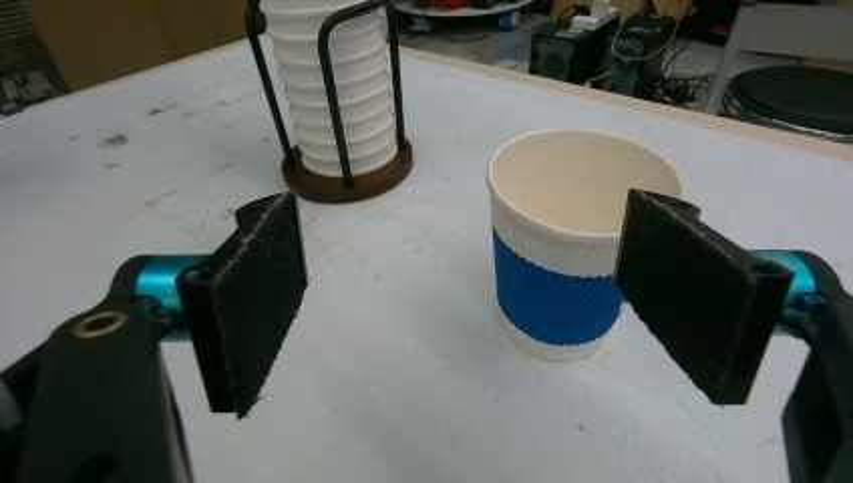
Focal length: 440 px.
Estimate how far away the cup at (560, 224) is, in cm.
21.0
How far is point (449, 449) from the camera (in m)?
0.186
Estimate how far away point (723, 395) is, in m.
0.076
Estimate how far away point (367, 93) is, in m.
0.301
